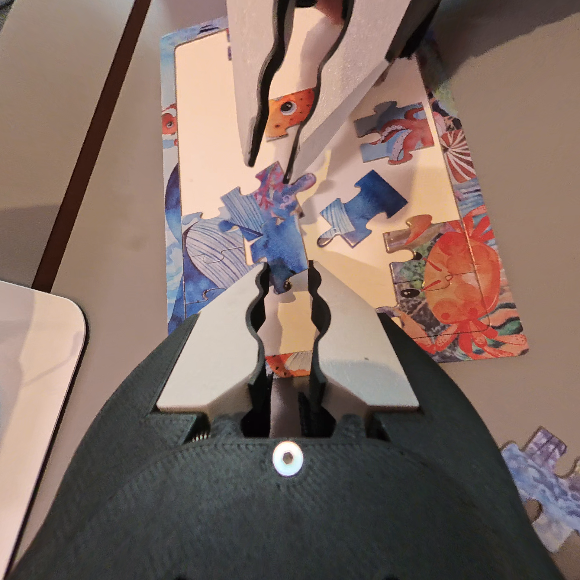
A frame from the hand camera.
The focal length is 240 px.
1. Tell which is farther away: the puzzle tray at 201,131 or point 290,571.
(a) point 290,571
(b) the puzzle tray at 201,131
(b)
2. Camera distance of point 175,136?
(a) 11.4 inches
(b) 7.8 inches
(b)
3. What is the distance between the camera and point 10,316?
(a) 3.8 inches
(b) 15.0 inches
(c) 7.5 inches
(c)
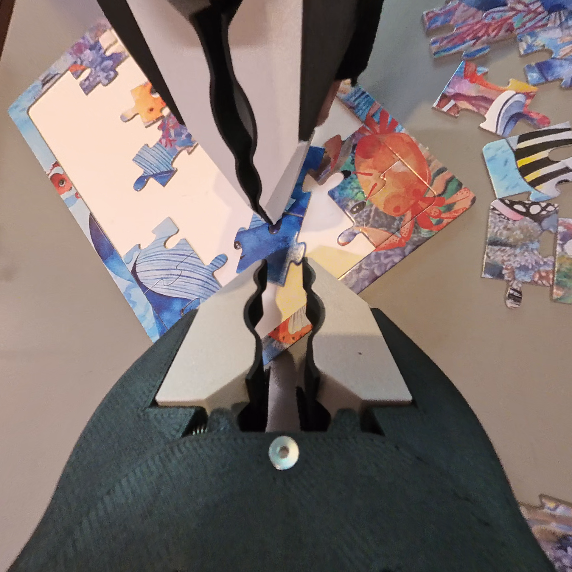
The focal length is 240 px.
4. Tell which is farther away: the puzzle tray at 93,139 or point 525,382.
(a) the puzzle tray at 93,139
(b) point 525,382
(a)
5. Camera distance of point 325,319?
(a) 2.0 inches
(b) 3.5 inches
(b)
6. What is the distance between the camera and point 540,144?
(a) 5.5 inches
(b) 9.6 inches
(a)
